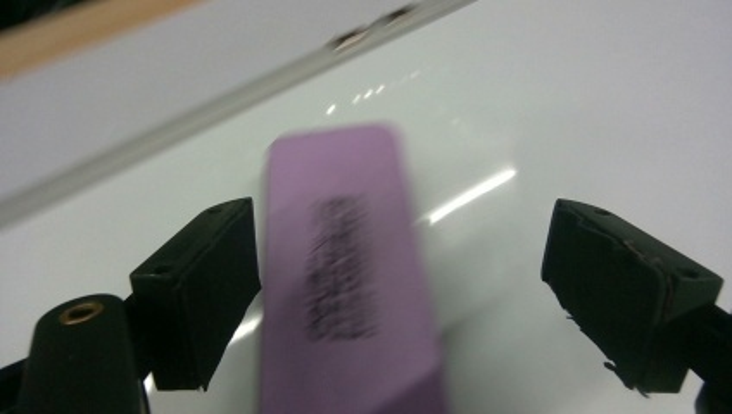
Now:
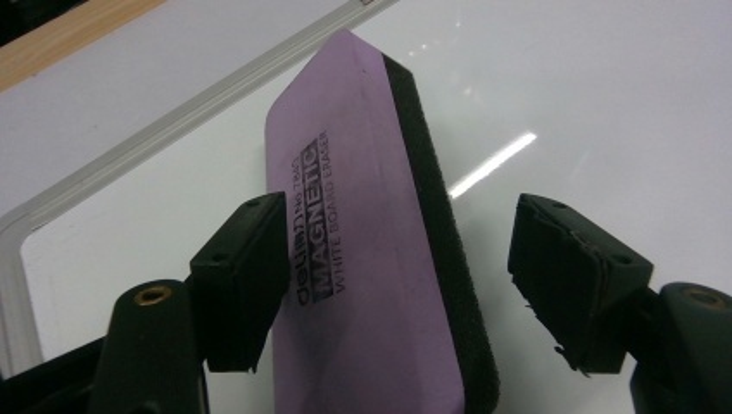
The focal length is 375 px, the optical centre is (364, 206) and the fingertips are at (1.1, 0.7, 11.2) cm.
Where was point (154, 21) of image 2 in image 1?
[140, 41]
